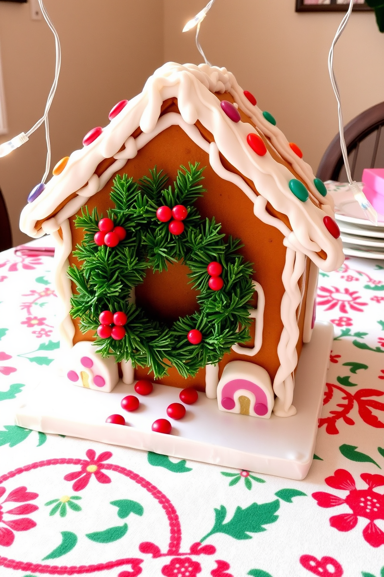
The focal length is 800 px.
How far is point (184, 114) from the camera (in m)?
0.530
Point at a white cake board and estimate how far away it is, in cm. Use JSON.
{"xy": [197, 421], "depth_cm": 57.7}
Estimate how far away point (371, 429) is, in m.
0.582
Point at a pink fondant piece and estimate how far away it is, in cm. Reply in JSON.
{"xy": [246, 386], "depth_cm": 57.7}
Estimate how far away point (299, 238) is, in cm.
53.2
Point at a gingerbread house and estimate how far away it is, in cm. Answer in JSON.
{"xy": [230, 198], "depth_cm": 55.6}
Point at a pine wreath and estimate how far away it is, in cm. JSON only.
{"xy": [156, 247], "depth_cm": 56.1}
